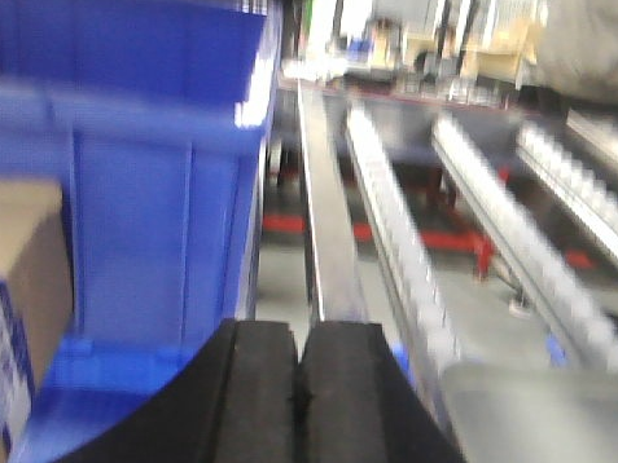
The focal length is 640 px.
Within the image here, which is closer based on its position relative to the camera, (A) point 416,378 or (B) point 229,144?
(B) point 229,144

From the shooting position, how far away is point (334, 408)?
91 millimetres

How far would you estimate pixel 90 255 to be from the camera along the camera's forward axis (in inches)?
15.61

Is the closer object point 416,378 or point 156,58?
point 416,378

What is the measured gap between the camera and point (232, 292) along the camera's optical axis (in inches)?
16.39

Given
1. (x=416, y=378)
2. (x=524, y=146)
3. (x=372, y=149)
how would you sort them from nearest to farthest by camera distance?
(x=416, y=378) < (x=372, y=149) < (x=524, y=146)

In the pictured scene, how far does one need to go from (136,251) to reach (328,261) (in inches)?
7.82

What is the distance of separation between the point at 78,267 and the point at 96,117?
0.105 metres

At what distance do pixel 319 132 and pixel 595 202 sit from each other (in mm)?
396

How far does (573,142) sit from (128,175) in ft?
3.164

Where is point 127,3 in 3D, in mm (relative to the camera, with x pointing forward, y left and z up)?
(770, 220, 277)

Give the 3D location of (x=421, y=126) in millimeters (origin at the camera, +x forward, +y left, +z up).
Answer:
(1199, -209, 197)

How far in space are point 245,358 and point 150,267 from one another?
0.310m

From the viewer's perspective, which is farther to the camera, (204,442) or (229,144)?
(229,144)

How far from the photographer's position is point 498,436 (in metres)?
0.421

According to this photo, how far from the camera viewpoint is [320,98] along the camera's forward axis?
1.094 meters

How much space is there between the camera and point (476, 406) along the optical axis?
44.3 cm

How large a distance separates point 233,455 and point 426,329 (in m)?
0.455

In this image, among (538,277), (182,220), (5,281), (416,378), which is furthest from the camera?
(538,277)

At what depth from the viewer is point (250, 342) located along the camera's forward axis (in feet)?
0.366

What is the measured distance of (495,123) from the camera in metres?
1.216

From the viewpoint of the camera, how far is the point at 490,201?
82.4 cm

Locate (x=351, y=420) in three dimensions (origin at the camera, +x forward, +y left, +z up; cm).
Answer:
(8.8, -0.6, -2.6)
